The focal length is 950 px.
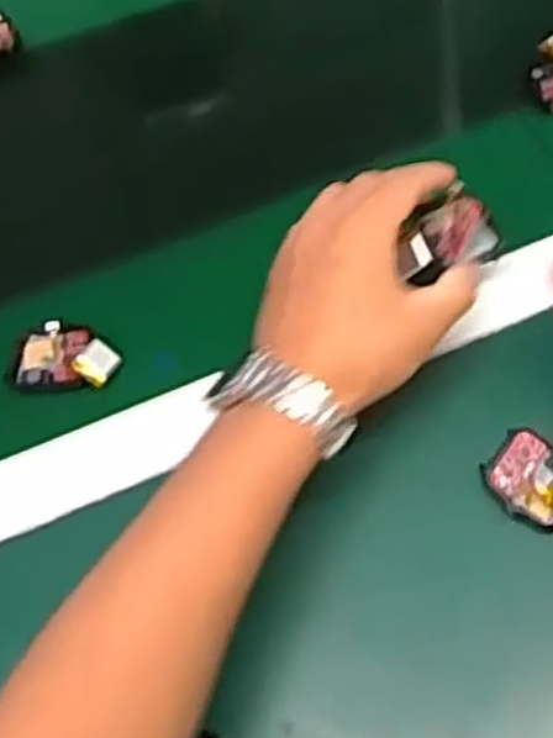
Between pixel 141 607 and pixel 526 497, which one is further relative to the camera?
pixel 526 497

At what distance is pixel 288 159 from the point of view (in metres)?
0.87

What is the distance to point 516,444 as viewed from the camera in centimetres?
44.8

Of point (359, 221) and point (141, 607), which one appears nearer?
point (141, 607)

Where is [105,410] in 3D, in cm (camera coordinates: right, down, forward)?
(-8.6, 1.9, 52.2)

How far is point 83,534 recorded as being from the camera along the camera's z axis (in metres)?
0.49

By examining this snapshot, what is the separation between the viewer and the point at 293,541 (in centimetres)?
44.8

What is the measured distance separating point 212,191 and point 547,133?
39.9 cm

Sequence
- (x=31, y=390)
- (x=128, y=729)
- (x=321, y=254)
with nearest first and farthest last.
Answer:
1. (x=128, y=729)
2. (x=321, y=254)
3. (x=31, y=390)

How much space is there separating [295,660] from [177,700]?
0.07m

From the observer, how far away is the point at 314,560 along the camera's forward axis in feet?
1.46

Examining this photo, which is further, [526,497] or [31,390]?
[31,390]

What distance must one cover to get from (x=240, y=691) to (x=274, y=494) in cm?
9.1

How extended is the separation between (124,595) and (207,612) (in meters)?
0.03

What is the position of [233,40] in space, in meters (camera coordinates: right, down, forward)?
(-0.037, -0.290, 0.822)

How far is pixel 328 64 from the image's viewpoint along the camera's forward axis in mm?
818

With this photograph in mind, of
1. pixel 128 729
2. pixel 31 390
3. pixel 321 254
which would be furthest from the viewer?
pixel 31 390

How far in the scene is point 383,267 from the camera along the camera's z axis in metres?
0.42

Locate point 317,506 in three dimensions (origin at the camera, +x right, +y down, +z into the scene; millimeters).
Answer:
(21, 62, 451)

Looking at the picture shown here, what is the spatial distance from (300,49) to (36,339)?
1.347 feet

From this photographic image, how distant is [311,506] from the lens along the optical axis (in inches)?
17.75

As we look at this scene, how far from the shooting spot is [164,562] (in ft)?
1.25

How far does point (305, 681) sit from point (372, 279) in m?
0.17
